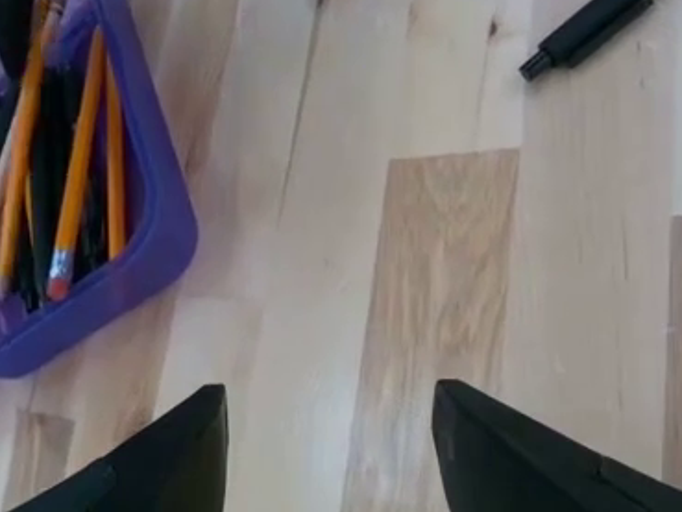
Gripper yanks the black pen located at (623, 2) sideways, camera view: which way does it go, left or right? left
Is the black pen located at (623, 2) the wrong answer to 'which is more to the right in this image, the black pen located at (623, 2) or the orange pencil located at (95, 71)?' no
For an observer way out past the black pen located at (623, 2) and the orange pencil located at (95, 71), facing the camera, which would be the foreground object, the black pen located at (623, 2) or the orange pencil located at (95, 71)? the orange pencil
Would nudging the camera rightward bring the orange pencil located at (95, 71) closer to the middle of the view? no
